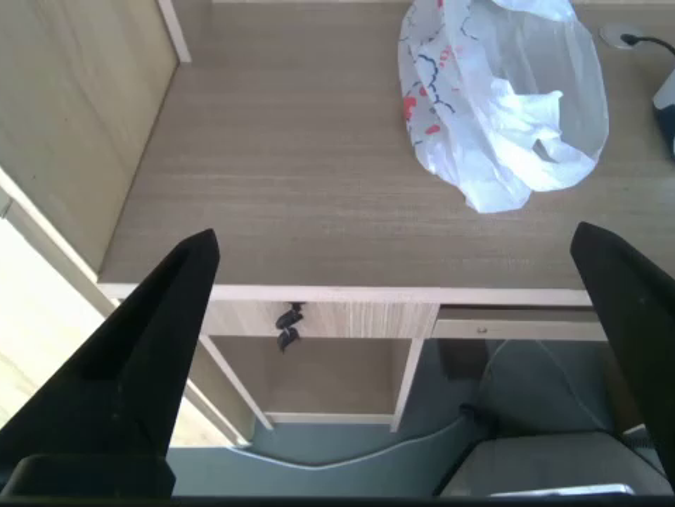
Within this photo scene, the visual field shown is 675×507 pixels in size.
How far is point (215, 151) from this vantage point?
1.640 feet

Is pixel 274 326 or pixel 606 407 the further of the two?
pixel 606 407

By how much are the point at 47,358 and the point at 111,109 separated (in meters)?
0.297

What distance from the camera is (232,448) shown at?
38.47 inches

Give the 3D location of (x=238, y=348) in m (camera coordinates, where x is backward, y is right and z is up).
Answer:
(-0.730, -0.155, -0.150)

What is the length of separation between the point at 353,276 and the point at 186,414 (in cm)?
47.7

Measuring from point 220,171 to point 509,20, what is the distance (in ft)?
1.334

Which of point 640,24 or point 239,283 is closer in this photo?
point 239,283

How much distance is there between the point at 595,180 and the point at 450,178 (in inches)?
6.35

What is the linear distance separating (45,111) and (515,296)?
40.1 centimetres

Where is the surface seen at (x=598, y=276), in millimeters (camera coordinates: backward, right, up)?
(-111, 64, -6)

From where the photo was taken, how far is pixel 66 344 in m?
0.494

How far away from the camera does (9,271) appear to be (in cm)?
36.5

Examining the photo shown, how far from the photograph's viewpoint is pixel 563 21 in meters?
0.536

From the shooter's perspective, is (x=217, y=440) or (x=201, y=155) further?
(x=217, y=440)

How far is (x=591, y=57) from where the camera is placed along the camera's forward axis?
19.78 inches

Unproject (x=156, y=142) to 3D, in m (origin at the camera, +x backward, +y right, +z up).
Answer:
(-0.508, -0.195, 0.119)

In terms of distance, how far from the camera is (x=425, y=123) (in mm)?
463

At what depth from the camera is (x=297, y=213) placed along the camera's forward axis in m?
0.451

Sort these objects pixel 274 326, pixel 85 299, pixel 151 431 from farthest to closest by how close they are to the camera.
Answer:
pixel 274 326
pixel 85 299
pixel 151 431

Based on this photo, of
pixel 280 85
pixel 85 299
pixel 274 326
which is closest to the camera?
pixel 85 299

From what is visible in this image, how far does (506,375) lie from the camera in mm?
1049

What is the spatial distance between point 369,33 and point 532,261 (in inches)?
15.42
